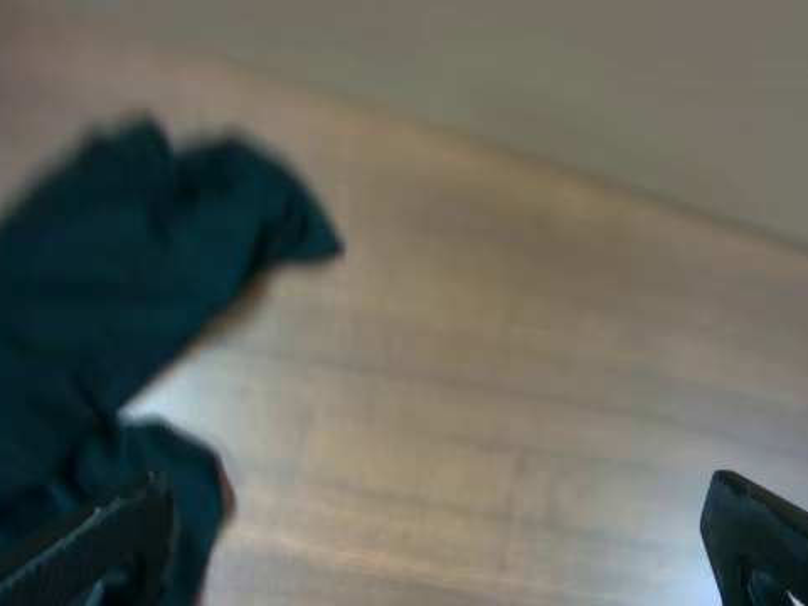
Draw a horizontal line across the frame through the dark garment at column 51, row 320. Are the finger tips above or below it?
below
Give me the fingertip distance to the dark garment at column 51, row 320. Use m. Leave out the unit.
0.386
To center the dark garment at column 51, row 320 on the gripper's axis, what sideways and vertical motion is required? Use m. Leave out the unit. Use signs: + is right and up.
[-0.270, -0.100]
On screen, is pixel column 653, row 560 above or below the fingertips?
below
